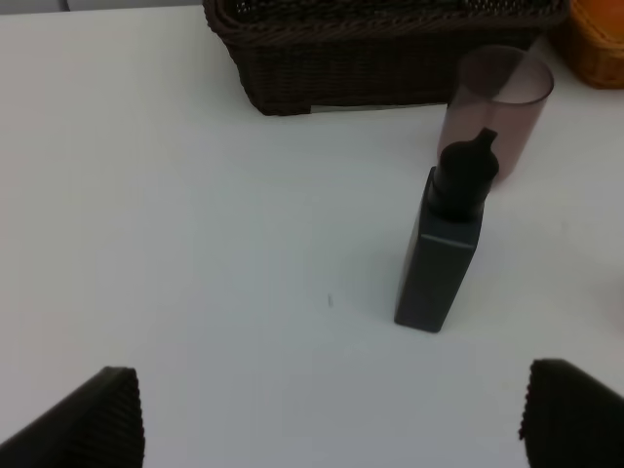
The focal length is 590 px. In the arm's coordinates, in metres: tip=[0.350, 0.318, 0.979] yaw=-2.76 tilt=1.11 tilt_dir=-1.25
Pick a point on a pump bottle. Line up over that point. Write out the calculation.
Pump bottle: pixel (444, 253)
Going straight down, the gripper lands: below the picture
Gap right in the picture ≈ 0.085 m
Gap up in the picture ≈ 0.151 m
Picture right, in the arm's axes = (cos(yaw), sin(yaw)) = (cos(-2.76), sin(-2.76)) = (-0.928, -0.372)
Picture up, in the arm's axes = (-sin(yaw), cos(yaw)) = (0.372, -0.928)
Move = gap right × picture right + gap up × picture up = 0.085 × (-0.928, -0.372) + 0.151 × (0.372, -0.928) = (-0.023, -0.172) m
Target = tip + move = (0.350, 0.318) + (-0.023, -0.172) = (0.327, 0.146) m
Length of the move = √((-0.023)² + (-0.172)²) = 0.174 m
Lined up already (within 0.02 m)? 0.174 ≥ 0.02, so no
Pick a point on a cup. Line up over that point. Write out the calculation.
Cup: pixel (492, 108)
Going straight down, the gripper lands: below the picture
Gap right in the picture ≈ 0.140 m
Gap up in the picture ≈ 0.287 m
Picture right, in the arm's axes = (cos(yaw), sin(yaw)) = (cos(-2.76), sin(-2.76)) = (-0.928, -0.372)
Picture up, in the arm's axes = (-sin(yaw), cos(yaw)) = (0.372, -0.928)
Move = gap right × picture right + gap up × picture up = 0.140 × (-0.928, -0.372) + 0.287 × (0.372, -0.928) = (-0.023, -0.318) m
Target = tip + move = (0.350, 0.318) + (-0.023, -0.318) = (0.327, 0.000) m
Length of the move = √((-0.023)² + (-0.318)²) = 0.319 m
Lined up already (within 0.02 m)? 0.319 ≥ 0.02, so no
